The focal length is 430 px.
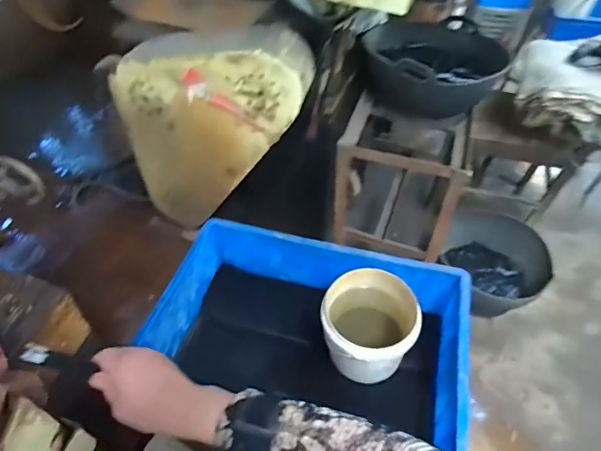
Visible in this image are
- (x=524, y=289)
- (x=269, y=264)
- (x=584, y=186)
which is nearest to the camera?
(x=269, y=264)

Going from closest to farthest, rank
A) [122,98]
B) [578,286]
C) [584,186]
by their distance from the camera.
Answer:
[122,98]
[578,286]
[584,186]

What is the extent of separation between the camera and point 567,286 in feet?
5.906

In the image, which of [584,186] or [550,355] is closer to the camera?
[550,355]

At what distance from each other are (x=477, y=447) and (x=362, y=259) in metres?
1.041

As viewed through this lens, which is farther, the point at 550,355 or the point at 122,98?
the point at 550,355

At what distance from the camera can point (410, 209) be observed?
1.847 m

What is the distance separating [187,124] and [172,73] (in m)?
0.199

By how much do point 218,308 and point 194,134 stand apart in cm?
70.5

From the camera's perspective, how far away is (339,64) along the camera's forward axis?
135.7 centimetres

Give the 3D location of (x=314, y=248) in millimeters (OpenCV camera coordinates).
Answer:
(27, 44, 814)

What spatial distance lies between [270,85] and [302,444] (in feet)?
3.039

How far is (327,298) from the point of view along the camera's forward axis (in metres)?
0.746

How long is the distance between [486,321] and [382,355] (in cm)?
107.7

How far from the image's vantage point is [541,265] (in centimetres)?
152.7

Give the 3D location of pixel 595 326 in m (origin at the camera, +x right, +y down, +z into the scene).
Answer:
(1.130, 0.388, 1.646)

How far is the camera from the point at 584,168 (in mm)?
2055

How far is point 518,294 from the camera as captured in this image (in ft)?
5.153

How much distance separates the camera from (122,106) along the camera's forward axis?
1289 mm

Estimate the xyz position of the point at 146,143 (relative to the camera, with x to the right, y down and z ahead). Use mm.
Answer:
(-508, -270, 1398)

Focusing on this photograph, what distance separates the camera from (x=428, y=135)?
193.5 centimetres

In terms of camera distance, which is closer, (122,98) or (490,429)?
(122,98)

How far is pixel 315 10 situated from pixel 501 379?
1331 mm
